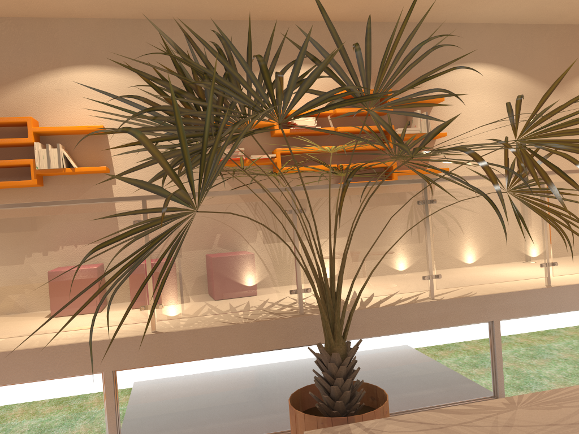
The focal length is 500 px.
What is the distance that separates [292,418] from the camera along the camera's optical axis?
2.81 meters

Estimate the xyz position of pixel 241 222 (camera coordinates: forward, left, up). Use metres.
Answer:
(3.39, 0.33, -0.04)

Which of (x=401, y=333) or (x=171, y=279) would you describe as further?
(x=401, y=333)

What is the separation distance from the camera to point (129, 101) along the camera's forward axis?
2.25 m

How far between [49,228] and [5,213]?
5.22 ft

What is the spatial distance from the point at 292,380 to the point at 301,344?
0.86 feet

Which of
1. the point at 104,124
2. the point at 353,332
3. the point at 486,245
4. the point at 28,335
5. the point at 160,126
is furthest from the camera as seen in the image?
the point at 104,124

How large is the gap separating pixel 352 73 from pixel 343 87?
21.3 inches

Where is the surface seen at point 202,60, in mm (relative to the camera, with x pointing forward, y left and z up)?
(2229, 386, 697)

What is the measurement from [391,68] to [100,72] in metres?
3.18

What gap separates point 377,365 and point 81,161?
310 centimetres

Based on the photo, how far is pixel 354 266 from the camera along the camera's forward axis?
3.57 meters

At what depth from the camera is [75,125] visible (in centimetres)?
451

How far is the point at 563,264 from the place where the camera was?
12.9ft

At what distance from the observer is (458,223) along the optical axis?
3.74m

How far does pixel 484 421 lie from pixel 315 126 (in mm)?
3044

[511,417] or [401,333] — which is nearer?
[511,417]

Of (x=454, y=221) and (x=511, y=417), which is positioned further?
(x=454, y=221)

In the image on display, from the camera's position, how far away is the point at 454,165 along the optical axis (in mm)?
5318

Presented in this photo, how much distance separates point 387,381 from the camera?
11.9ft

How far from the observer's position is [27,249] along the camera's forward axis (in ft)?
10.2

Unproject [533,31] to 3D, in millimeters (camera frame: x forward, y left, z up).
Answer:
(5528, -2690, 2048)

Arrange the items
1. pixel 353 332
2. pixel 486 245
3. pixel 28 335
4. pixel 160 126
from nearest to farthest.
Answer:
pixel 160 126
pixel 28 335
pixel 353 332
pixel 486 245
